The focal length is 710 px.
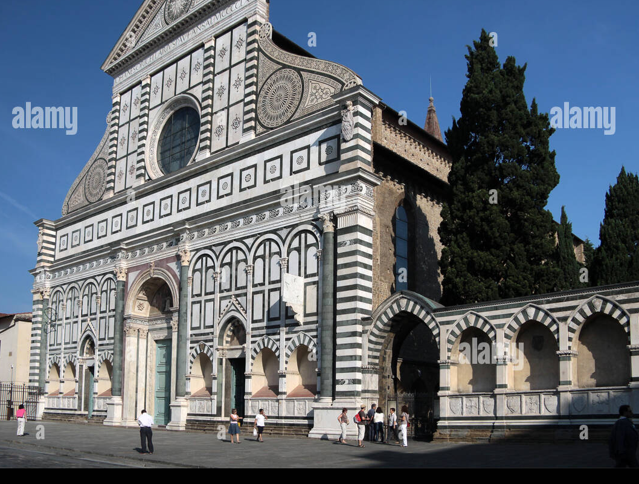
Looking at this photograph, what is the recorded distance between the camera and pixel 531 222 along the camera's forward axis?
22.9 meters

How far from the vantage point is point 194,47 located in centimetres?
3249

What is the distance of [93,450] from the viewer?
18500mm

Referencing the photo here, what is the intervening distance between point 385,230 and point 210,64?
1193cm

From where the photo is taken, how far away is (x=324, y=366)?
23.1 m

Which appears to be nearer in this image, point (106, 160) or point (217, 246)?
point (217, 246)

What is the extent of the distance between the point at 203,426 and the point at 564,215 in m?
18.2

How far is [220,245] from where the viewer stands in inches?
1116

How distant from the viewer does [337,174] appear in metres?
23.9

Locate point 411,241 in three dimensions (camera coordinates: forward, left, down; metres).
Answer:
(27.07, -3.52, -0.03)

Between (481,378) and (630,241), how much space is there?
9.93 m

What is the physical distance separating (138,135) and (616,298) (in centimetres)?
2412

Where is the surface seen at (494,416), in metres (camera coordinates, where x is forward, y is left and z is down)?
(20.23, -4.96, 4.94)

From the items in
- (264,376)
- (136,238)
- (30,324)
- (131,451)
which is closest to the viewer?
(131,451)

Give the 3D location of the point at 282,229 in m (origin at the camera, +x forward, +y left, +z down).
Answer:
(25.73, 1.33, -0.46)

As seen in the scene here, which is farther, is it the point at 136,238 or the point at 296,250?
the point at 136,238

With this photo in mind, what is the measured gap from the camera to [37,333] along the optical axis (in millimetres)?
38485

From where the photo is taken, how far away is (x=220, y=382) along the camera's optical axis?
88.8 feet

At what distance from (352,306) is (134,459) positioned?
349 inches

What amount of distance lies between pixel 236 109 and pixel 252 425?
12703mm

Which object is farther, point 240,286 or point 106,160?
point 106,160

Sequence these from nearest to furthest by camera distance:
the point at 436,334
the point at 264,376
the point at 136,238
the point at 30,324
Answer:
the point at 436,334
the point at 264,376
the point at 136,238
the point at 30,324
